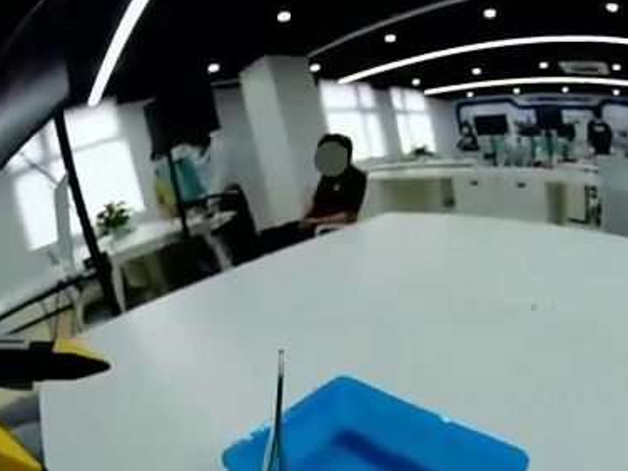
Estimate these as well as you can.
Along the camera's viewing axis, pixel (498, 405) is 10.4 inches out.
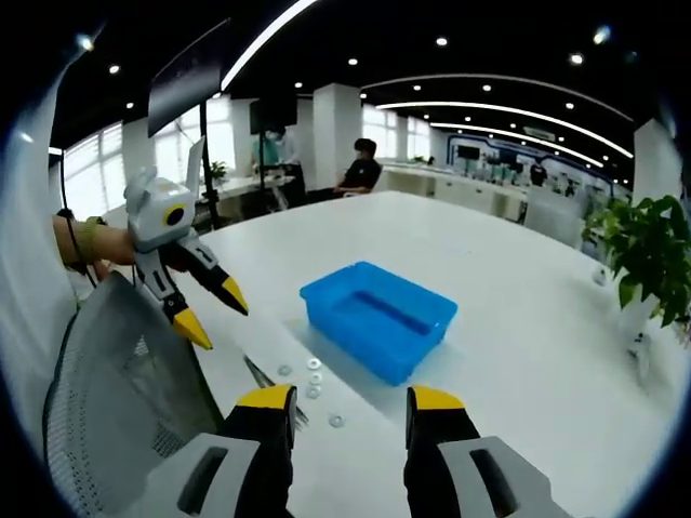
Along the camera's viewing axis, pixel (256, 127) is 64.1 inches out.
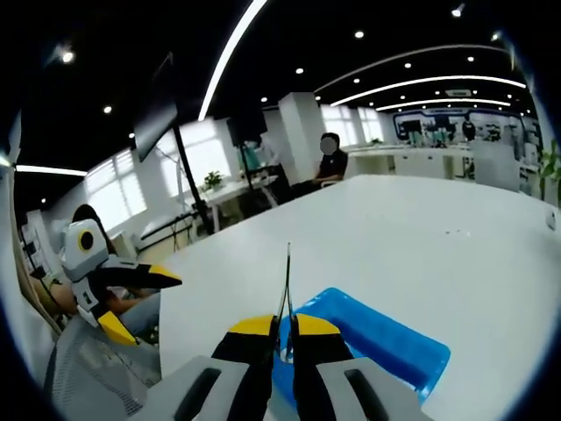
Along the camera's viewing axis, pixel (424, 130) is 127.4 inches out.
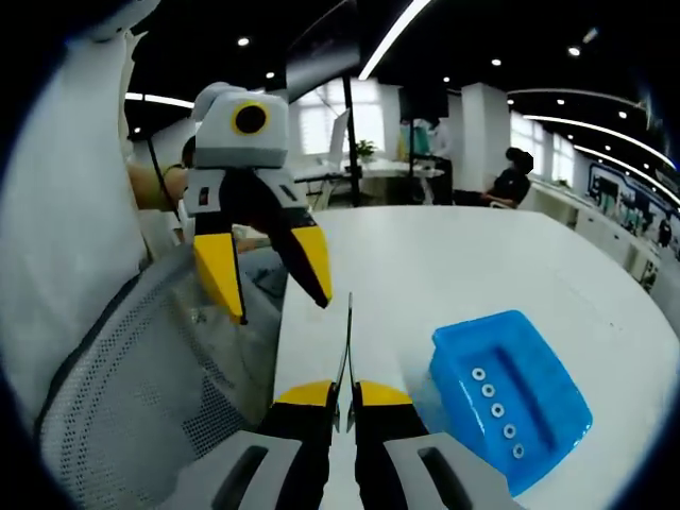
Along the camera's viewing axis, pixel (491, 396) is 6.4 inches out.
